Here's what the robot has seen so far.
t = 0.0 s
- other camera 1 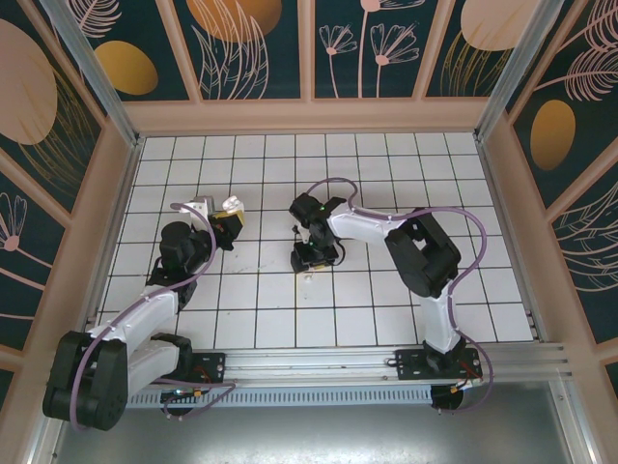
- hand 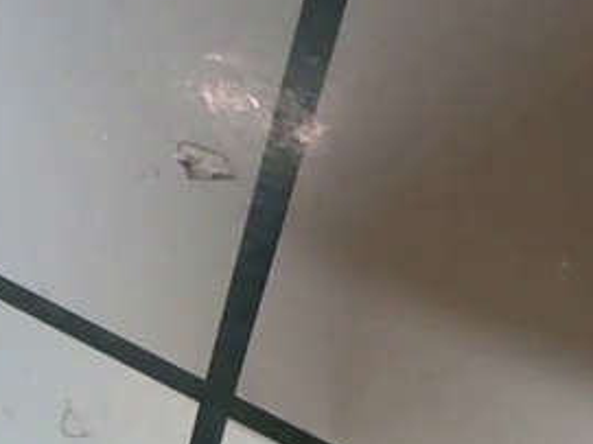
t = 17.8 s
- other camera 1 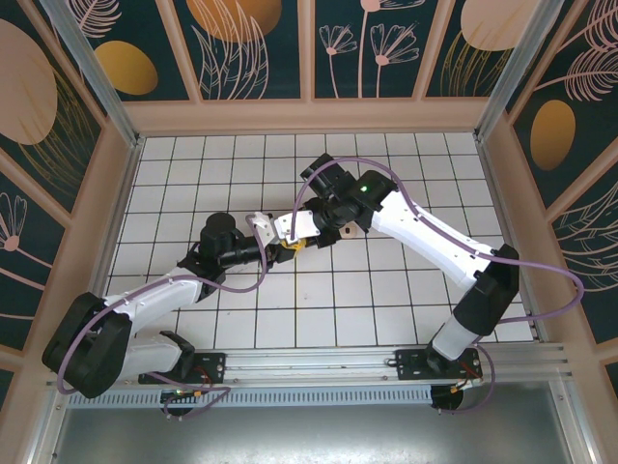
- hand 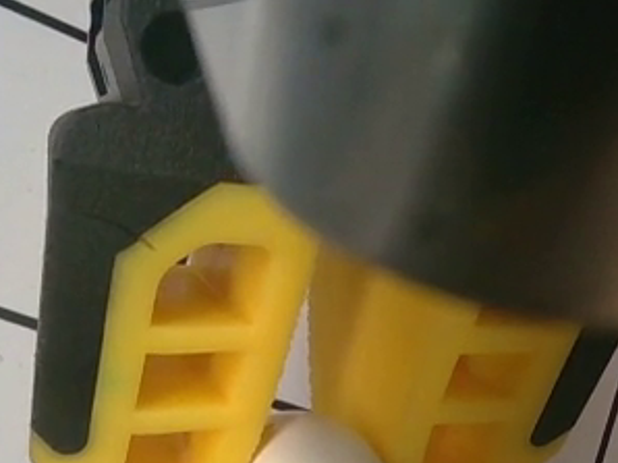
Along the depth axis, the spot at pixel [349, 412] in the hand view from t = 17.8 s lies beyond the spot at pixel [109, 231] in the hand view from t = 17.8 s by three centimetres.
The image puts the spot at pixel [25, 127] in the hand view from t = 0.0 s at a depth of ten centimetres.
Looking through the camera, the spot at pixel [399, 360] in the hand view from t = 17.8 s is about ten centimetres away.
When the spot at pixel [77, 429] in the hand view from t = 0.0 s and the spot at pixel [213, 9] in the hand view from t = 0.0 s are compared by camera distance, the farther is the spot at pixel [77, 429] in the hand view from t = 0.0 s.
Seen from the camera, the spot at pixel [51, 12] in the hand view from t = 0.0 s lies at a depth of nine centimetres.
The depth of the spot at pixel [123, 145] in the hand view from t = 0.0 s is nine centimetres.
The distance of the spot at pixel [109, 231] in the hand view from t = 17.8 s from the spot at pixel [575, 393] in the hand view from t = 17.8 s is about six centimetres.
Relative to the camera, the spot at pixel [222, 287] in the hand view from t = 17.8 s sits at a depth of nine centimetres.
